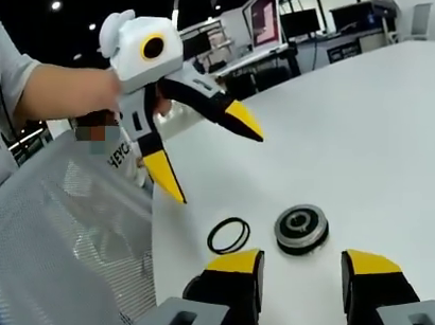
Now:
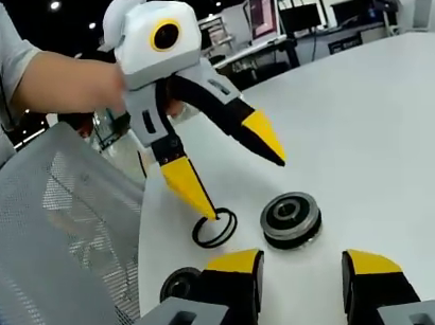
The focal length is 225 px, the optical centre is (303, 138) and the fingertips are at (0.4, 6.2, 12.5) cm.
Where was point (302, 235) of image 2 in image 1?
[312, 243]
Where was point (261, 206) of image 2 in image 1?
[274, 217]
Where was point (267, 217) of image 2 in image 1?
[281, 227]
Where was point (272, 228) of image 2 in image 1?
[284, 236]
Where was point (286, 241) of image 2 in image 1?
[297, 249]
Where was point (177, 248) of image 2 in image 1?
[193, 255]
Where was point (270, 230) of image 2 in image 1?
[283, 238]
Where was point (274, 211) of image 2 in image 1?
[286, 221]
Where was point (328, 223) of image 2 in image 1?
[333, 232]
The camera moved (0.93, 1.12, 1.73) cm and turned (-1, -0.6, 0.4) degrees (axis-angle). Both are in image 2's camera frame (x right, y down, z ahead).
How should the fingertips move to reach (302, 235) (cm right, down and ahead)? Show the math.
In image 1: (312, 243)
Lens distortion: too large to triangulate
Depth ≈ 13.3 cm
Right of the camera ≈ -0.1 cm
Down from the camera ≈ 6.1 cm
From the fingertips = (right, down, depth) - fingertips = (-0.1, 6.1, 13.3) - (0.4, 6.2, 12.5) = (-0.5, -0.1, 0.8) cm
Between the fingers? maybe
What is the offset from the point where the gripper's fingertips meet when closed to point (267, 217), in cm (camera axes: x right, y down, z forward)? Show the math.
In image 1: (281, 227)
Lens distortion: small
Without the rotation = (281, 227) rotated by (1, 0.6, -0.4) degrees = (284, 223)
Disparity in x = 284 - 267 = 17 px
Pixels from centre = 284 - 303 = -19 px
Depth = (focal length * move right - pixels from centre * move ahead) / disparity = (225 * 0.93 - (-19) * 1.73) / 17 = (209.25 - (-32.87)) / 17 = 242.12 / 17 = 14.2 cm
Right of the camera ≈ -2.4 cm
Down from the camera ≈ 5.2 cm
From the fingertips = (right, down, depth) - fingertips = (-2.4, 5.2, 14.2) - (0.4, 6.2, 12.5) = (-2.8, -1.0, 1.7) cm
Between the fingers? no
